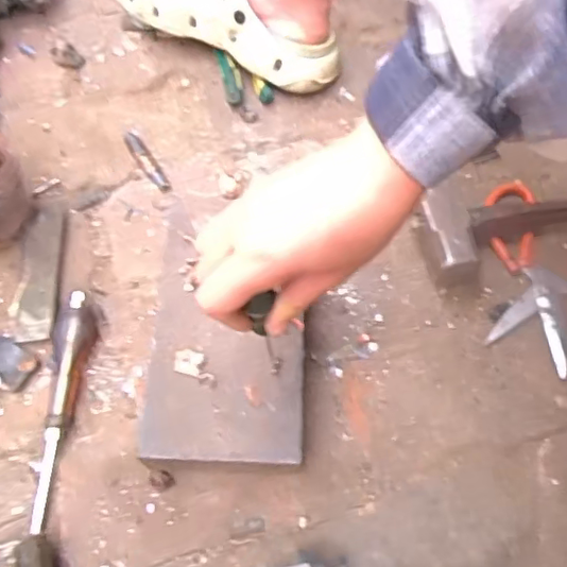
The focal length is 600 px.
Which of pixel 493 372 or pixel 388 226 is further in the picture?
pixel 493 372

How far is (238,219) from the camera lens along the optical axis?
32.7 cm

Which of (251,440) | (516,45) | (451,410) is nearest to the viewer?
(516,45)

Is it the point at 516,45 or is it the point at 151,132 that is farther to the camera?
the point at 151,132

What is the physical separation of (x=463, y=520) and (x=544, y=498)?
7.2 centimetres

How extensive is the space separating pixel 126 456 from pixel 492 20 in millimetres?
401

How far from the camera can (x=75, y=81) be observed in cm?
64.1

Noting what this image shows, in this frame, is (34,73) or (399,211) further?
(34,73)

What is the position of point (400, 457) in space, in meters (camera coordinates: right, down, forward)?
(0.096, 0.143, 0.496)

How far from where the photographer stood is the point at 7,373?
1.646 ft

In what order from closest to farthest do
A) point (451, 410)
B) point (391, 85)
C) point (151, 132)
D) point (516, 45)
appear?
point (516, 45) → point (391, 85) → point (451, 410) → point (151, 132)

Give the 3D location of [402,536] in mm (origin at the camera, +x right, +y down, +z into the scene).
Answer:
(93, 197, 471)

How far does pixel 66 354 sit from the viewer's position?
1.643ft

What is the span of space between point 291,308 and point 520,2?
19.0 centimetres

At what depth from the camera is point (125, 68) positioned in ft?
2.141

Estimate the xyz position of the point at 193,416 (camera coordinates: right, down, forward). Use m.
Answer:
(-0.066, 0.098, 0.445)

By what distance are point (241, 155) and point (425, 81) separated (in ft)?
1.169

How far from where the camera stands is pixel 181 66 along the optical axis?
662 millimetres

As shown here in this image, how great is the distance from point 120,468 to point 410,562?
237 mm

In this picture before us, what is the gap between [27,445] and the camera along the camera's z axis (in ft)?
1.605

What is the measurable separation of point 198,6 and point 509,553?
1.863ft

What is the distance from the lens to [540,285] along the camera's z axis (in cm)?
56.7

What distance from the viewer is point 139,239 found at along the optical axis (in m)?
0.573
